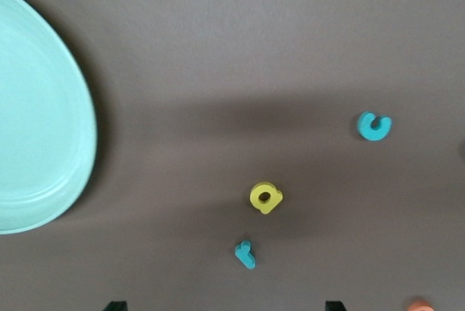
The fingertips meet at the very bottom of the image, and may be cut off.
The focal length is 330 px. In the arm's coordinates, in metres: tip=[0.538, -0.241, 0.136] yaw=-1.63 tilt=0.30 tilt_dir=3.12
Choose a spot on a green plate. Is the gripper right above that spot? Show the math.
Green plate: pixel (33, 114)
Going straight down, the gripper lands at: (234, 191)
Error right in the picture: about -0.156 m
Error up in the picture: about 0.073 m
Picture right, in the arm's axes = (cos(yaw), sin(yaw)) = (cos(-1.63), sin(-1.63)) = (-0.059, -0.998)
Picture up, in the arm's axes = (-sin(yaw), cos(yaw)) = (0.998, -0.059)
Move = error right * picture right + error up * picture up = -0.156 * (-0.059, -0.998) + 0.073 * (0.998, -0.059) = (0.082, 0.151) m
Goal = tip + move = (0.538, -0.241) + (0.082, 0.151) = (0.620, -0.090) m
Distance to move = sqrt(0.082^2 + 0.151^2) = 0.172 m
Lined up (within 0.02 m)? 0.172 >= 0.02, so no
